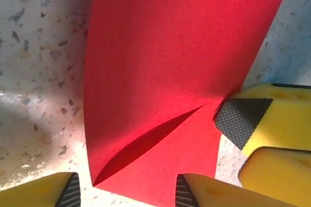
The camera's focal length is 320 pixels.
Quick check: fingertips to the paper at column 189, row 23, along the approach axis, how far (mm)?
29 millimetres
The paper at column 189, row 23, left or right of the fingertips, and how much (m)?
right: 0.019 metres
